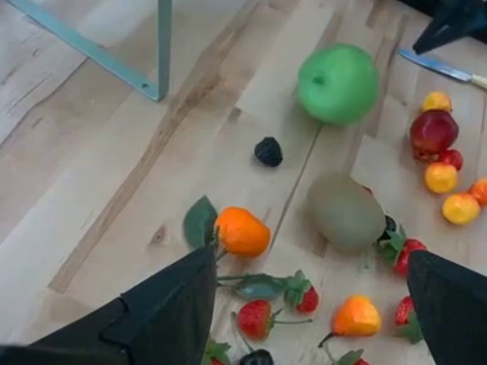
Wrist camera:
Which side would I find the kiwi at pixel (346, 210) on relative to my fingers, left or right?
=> That's right.
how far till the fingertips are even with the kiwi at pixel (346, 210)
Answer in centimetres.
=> 19.9 centimetres along the approach axis.
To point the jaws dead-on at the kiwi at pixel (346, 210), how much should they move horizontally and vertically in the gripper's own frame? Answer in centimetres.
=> Shift 4.4 centimetres to the right and 6.5 centimetres down.
